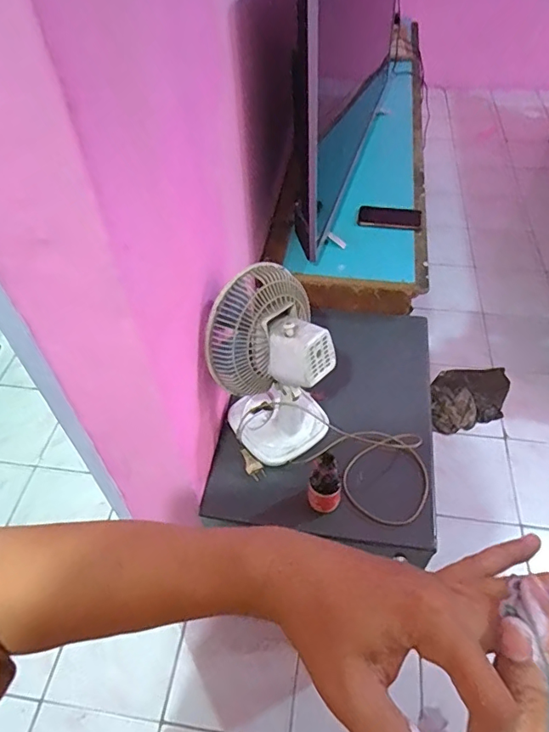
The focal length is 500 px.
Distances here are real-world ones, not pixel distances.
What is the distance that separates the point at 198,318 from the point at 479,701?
58.0 cm

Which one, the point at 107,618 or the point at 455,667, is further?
the point at 107,618

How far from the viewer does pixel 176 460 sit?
0.79 metres

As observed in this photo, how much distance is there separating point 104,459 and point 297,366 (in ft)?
1.14

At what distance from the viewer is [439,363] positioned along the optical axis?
188.6cm

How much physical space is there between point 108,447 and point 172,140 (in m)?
0.46

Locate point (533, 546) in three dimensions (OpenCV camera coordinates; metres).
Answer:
(0.155, 0.108, 0.299)

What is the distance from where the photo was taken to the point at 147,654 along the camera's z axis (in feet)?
4.13

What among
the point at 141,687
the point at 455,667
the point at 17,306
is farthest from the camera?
the point at 141,687

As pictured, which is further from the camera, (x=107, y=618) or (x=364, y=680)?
(x=107, y=618)

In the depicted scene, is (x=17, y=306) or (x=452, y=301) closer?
(x=17, y=306)

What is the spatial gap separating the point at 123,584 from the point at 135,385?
40.1 cm

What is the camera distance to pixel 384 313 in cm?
114.1

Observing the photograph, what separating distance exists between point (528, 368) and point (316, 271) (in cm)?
116.6

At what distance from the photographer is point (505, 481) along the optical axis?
1550mm

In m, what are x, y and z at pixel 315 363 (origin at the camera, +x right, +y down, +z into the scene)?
(0.062, -0.004, 0.747)

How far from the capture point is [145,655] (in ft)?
4.12

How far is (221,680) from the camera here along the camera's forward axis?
3.996ft

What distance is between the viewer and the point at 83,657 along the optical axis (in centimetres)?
126.2

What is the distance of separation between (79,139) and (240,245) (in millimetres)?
531

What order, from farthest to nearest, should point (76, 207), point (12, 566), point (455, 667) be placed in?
1. point (76, 207)
2. point (12, 566)
3. point (455, 667)

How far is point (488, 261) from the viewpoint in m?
2.28

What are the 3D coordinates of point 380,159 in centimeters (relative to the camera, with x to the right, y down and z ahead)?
(33.7, -65.9, 158.4)
